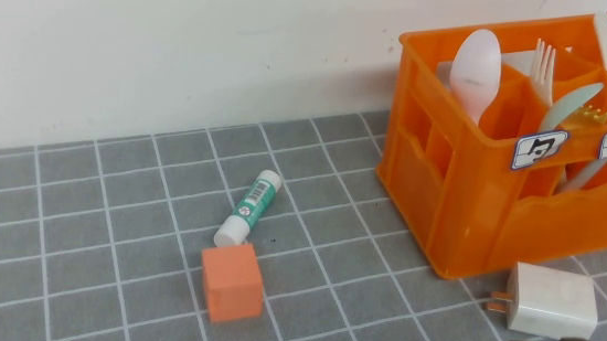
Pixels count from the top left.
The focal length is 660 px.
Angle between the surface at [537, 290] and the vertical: 88°
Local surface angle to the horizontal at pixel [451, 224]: 89°
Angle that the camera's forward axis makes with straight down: 51°
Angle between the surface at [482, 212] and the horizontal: 88°
